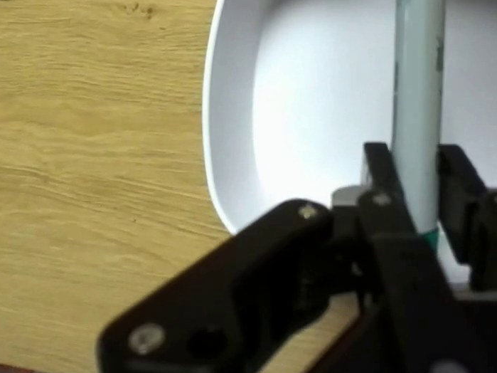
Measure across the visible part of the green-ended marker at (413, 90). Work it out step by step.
Physical size ~ 1.4 cm
Opposite edges: (394, 90), (441, 92)
Size in pixels = sqrt((441 - 394)**2 + (92 - 90)**2) = 47 px
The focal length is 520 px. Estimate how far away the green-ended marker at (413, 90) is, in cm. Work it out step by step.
Depth = focal length * physical size / size in pixels = 520 * 1.4 / 47 = 15.5 cm
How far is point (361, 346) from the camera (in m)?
0.086
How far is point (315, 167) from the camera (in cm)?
32.6
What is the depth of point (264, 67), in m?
0.326
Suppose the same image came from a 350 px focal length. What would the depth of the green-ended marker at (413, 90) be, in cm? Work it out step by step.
Depth = focal length * physical size / size in pixels = 350 * 1.4 / 47 = 10.4 cm
